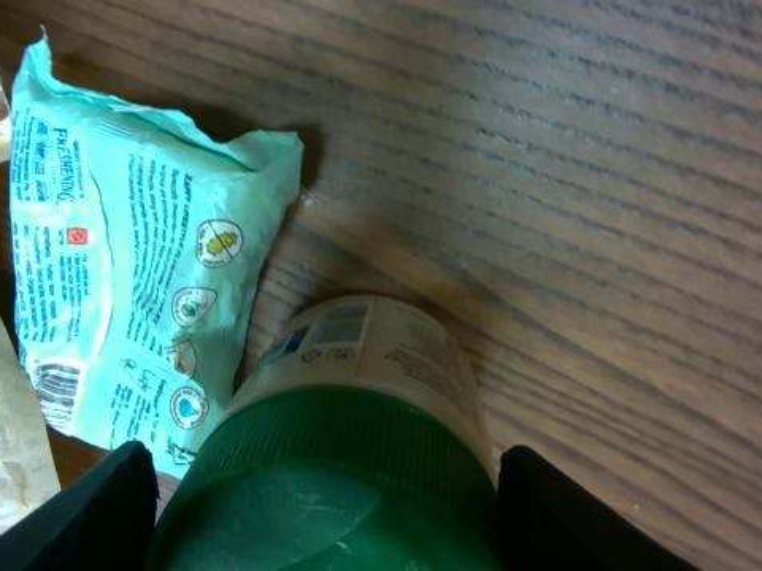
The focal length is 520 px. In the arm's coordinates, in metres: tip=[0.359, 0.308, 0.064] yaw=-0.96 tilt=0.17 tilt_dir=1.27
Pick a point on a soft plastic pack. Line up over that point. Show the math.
Soft plastic pack: at (148, 205)
Spot straight below the gripper: (338, 472)
Error right in the picture ≈ -0.051 m
Error up in the picture ≈ 0.042 m
Picture right, in the arm's axes = (cos(yaw), sin(yaw)) = (cos(-0.96), sin(-0.96)) = (0.574, -0.819)
Picture up, in the arm's axes = (-sin(yaw), cos(yaw)) = (0.819, 0.574)
Move = error right × picture right + error up × picture up = -0.051 × (0.574, -0.819) + 0.042 × (0.819, 0.574) = (0.005, 0.066) m
New position = tip + move = (0.359, 0.308) + (0.005, 0.066) = (0.364, 0.374) m
Distance to move = √(0.005² + 0.066²) = 0.066 m
Lined up already (within 0.02 m)? 0.066 ≥ 0.02, so no
